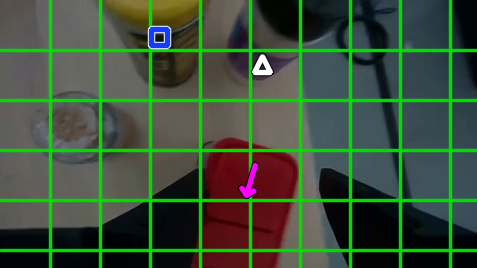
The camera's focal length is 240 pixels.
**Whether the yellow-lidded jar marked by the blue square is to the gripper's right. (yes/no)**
no

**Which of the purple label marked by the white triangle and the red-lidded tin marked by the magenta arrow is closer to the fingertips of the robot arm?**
red-lidded tin

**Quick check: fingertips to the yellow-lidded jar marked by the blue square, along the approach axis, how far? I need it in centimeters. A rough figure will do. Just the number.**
1

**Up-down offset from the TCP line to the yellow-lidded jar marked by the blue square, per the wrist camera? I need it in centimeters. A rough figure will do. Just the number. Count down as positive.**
-6

